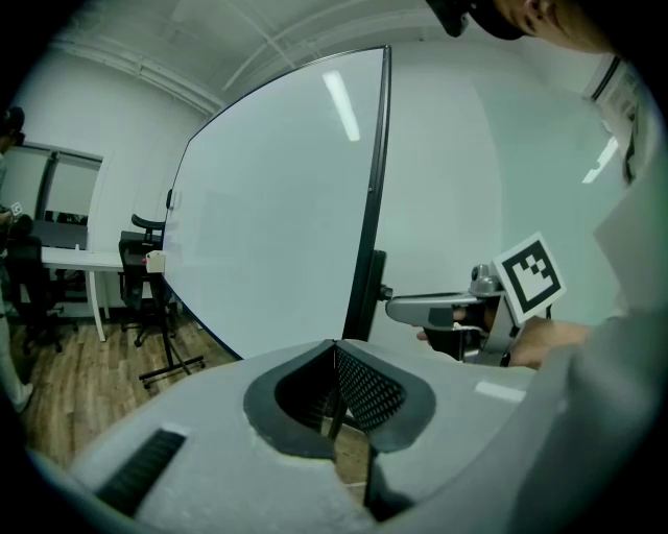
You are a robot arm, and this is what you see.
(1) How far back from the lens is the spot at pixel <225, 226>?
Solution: 35.5 centimetres or so.
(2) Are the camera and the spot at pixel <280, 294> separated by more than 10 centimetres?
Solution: yes
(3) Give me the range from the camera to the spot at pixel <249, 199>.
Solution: 31.9 centimetres from the camera.
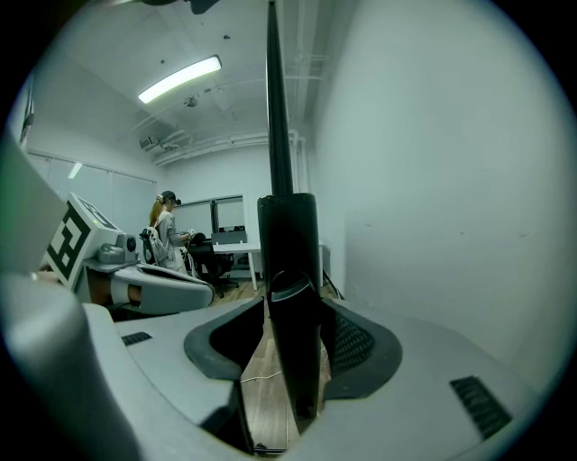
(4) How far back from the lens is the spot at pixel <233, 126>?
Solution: 244.2 centimetres or so.
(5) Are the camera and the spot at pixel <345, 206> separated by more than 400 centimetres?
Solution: no
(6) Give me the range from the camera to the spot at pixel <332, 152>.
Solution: 165.9 centimetres from the camera.
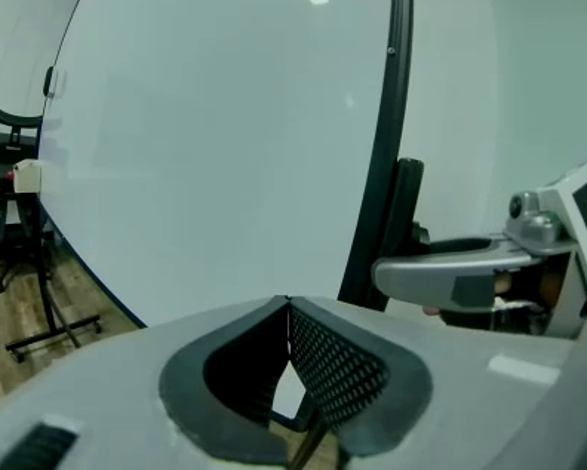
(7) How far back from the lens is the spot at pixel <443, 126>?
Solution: 63.3 centimetres or so.
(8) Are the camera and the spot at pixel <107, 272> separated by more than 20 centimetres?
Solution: yes
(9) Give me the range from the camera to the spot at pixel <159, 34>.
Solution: 28.4 centimetres from the camera.
